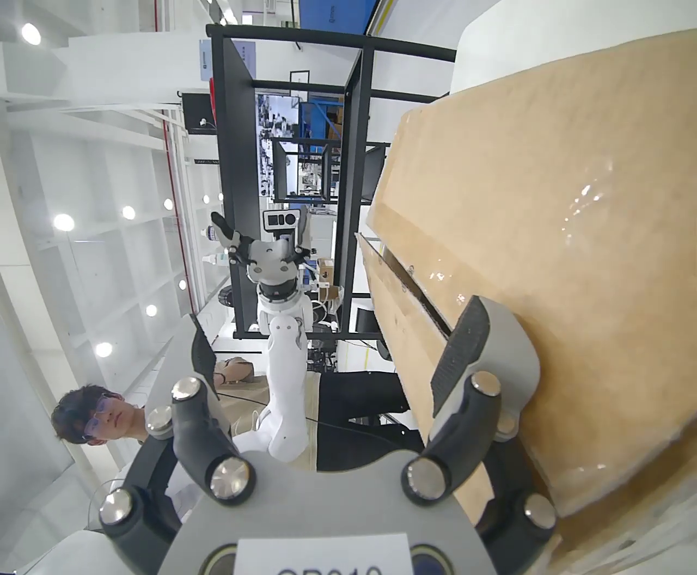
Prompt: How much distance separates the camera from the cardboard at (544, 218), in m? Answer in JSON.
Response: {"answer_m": 0.092}

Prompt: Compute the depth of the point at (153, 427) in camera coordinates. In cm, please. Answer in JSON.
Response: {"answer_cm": 7.3}

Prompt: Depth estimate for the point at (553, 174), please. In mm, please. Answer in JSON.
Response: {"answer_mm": 89}

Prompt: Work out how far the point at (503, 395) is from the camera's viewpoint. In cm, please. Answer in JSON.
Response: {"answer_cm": 7.6}

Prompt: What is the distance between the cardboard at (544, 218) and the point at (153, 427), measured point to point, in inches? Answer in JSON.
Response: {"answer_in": 5.6}

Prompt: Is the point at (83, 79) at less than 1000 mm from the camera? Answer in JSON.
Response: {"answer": false}

